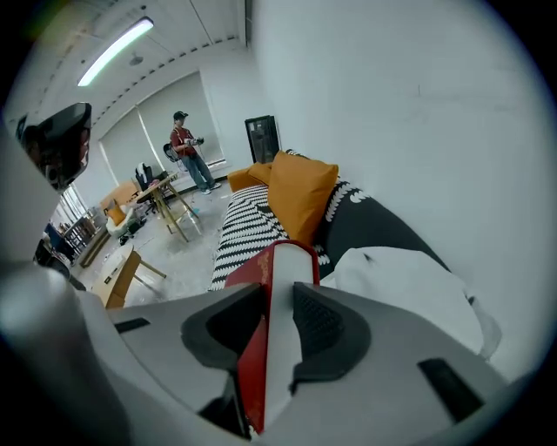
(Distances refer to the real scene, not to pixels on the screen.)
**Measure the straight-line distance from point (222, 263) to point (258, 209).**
approx. 40.3 centimeters

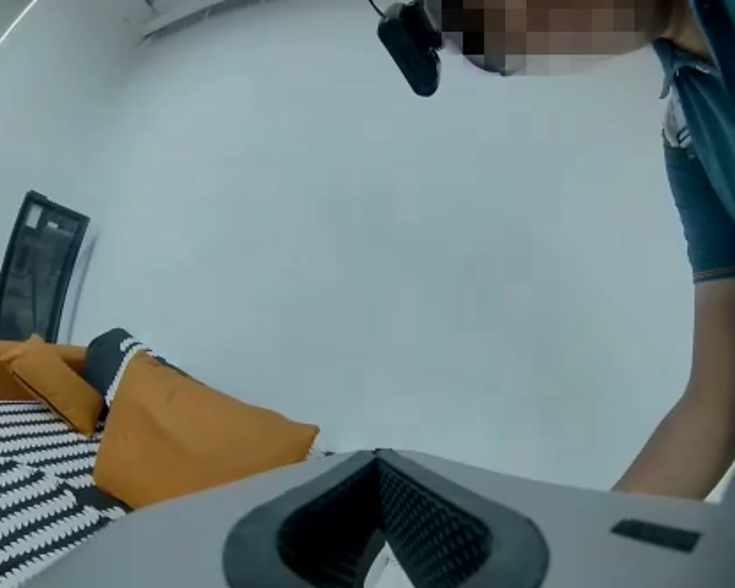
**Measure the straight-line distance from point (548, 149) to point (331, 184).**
approx. 62.0 centimeters

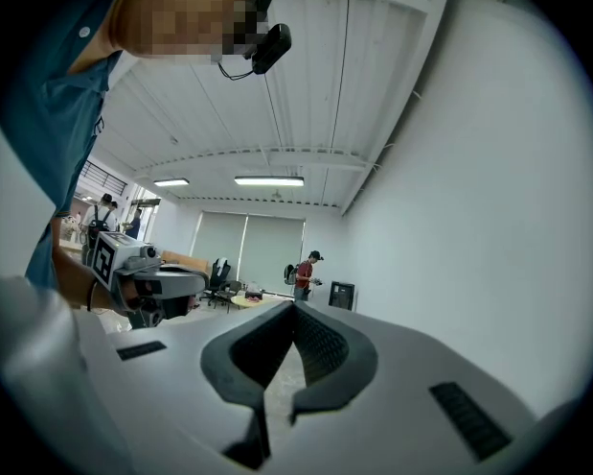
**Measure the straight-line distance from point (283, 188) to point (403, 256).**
approx. 244.4 centimeters

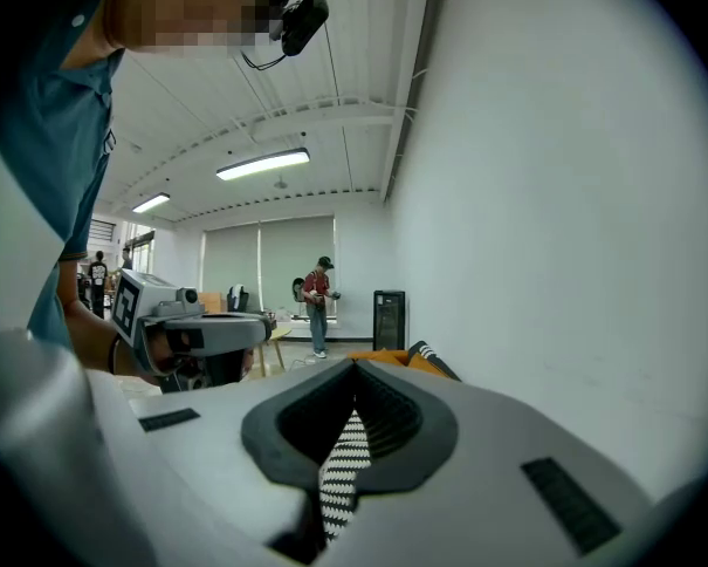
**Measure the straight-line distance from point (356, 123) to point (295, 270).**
approx. 256.0 centimeters

